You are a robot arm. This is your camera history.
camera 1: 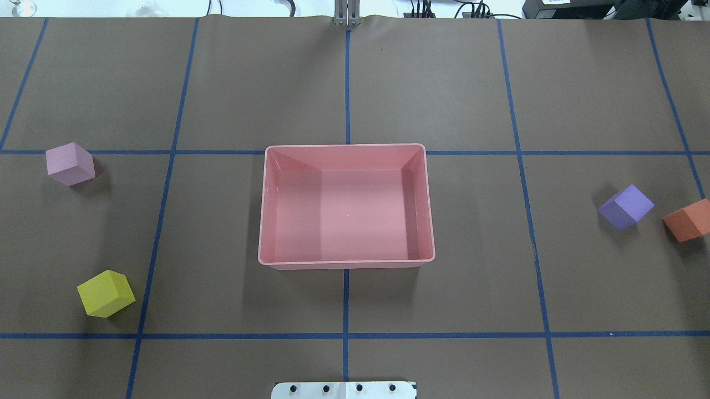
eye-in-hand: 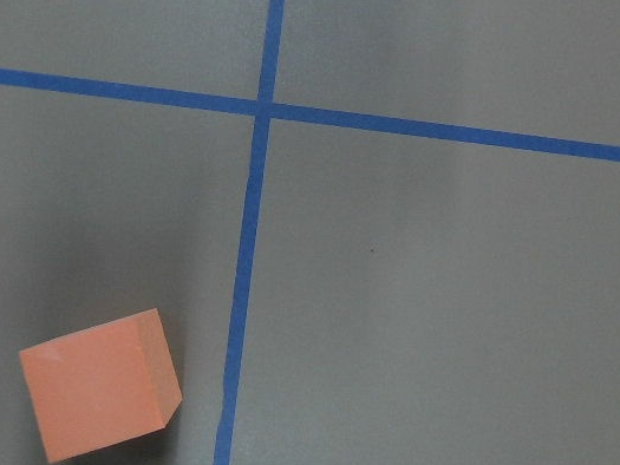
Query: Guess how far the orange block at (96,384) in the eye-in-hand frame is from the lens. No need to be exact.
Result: around 27 cm
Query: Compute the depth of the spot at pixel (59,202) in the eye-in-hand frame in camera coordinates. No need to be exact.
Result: around 34 cm
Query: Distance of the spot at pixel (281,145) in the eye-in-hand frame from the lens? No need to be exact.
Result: around 35 cm
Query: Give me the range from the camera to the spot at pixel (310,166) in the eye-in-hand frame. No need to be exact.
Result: around 35 cm
